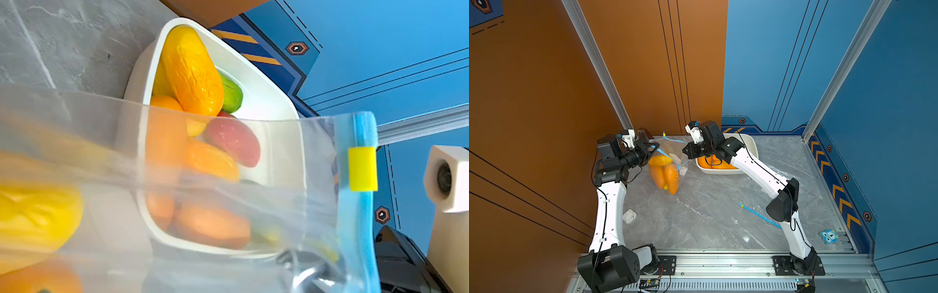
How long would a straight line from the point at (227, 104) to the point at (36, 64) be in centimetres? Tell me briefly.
It's about 24.2cm.
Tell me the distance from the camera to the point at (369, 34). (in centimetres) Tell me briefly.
It's about 62.8cm away.
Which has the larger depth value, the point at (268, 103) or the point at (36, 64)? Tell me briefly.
Looks like the point at (268, 103).
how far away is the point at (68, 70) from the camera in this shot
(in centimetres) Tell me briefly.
Its depth is about 44.1cm.
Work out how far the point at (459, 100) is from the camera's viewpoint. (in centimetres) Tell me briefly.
Roughly 81.6cm.
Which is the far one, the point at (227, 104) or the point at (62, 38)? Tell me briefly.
The point at (227, 104) sits farther back.
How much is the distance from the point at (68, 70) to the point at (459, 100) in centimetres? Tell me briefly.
~85.5cm
